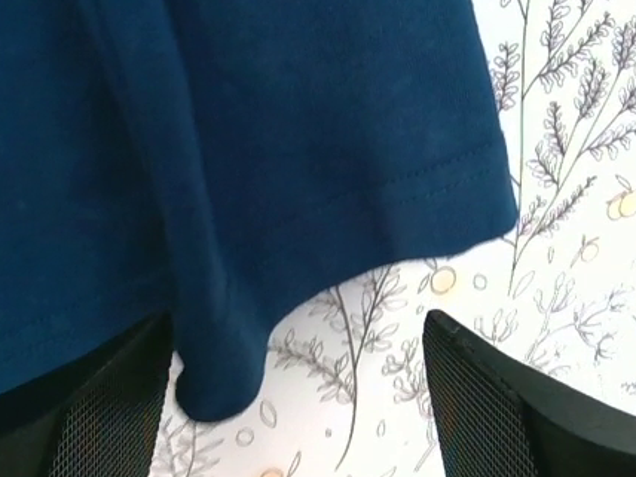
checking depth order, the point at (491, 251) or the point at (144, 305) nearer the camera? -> point at (144, 305)
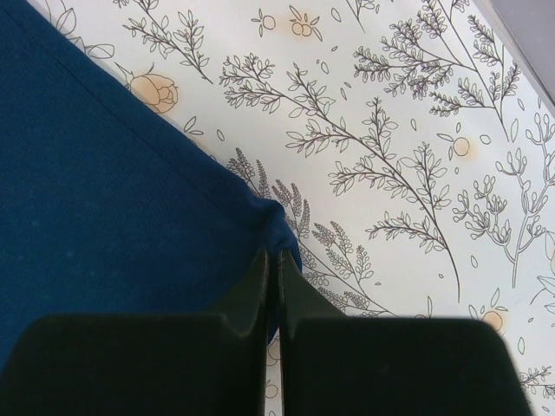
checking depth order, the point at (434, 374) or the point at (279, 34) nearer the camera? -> point at (434, 374)
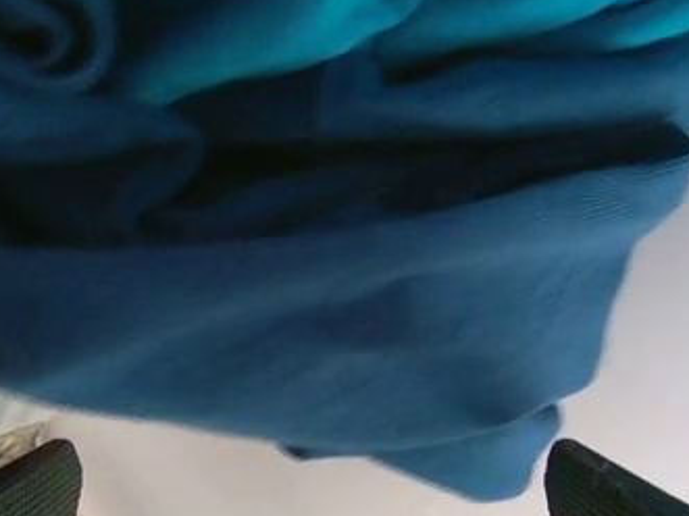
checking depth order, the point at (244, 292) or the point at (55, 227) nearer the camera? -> point at (244, 292)
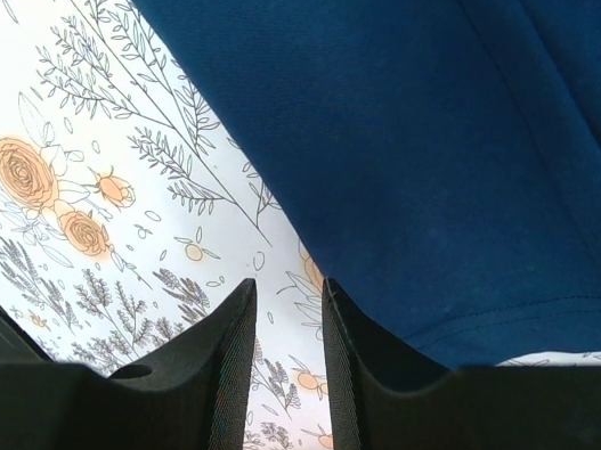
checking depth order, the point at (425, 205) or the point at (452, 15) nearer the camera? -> point at (452, 15)
